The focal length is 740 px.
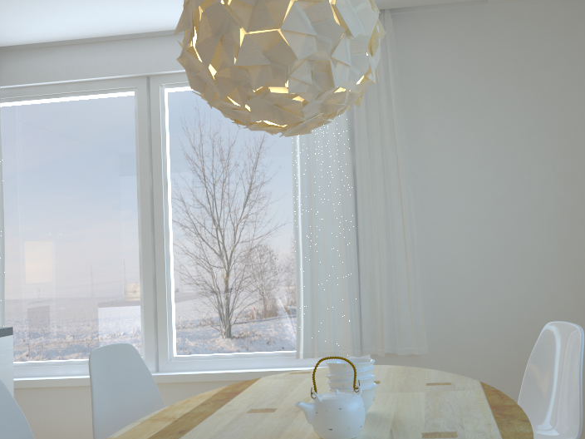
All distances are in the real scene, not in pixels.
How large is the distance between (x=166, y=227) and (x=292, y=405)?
8.39 feet

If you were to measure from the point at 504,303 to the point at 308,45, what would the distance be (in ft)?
9.16

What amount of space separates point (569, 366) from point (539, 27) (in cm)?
237

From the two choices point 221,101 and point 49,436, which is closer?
point 221,101

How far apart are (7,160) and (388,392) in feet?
11.5

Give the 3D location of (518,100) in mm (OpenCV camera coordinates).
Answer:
(1371, -721, 4362)

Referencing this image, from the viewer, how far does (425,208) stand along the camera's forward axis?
4.43m

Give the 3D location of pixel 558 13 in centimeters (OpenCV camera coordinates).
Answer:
(162, -125, 434)

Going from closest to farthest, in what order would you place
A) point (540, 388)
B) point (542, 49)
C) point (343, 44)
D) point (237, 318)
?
point (343, 44) → point (540, 388) → point (542, 49) → point (237, 318)

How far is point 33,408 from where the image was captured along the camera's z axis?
15.9ft

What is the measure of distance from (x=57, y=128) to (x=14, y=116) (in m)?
0.33

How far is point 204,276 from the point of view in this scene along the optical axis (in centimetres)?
477

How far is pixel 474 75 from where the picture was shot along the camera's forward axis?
4.42m

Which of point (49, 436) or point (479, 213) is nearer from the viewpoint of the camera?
point (479, 213)

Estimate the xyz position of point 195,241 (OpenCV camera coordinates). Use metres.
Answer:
(-0.62, 0.14, 4.79)

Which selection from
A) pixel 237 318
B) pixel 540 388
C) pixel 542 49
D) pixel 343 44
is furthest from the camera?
pixel 237 318

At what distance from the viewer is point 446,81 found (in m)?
4.45

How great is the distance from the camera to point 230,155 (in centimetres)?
477

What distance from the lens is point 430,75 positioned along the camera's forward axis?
4467 millimetres

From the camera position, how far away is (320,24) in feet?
6.59

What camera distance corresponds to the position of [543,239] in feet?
14.1

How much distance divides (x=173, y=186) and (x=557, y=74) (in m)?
2.52
